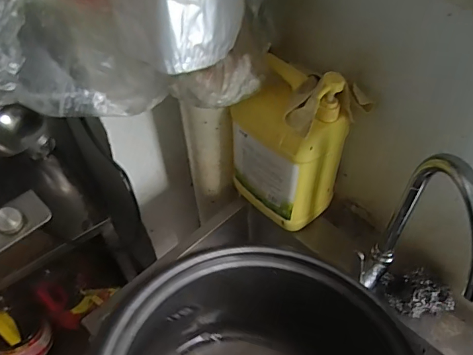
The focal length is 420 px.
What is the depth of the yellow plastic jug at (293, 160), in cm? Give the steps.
Endpoints: (289, 64), (289, 231)
Physical span ≈ 28.3 cm
Apparent span = 231 - 64 = 167 px
Distance from the camera = focal length · physical span / apparent span = 420 · 28.3 / 167 = 71.2 cm
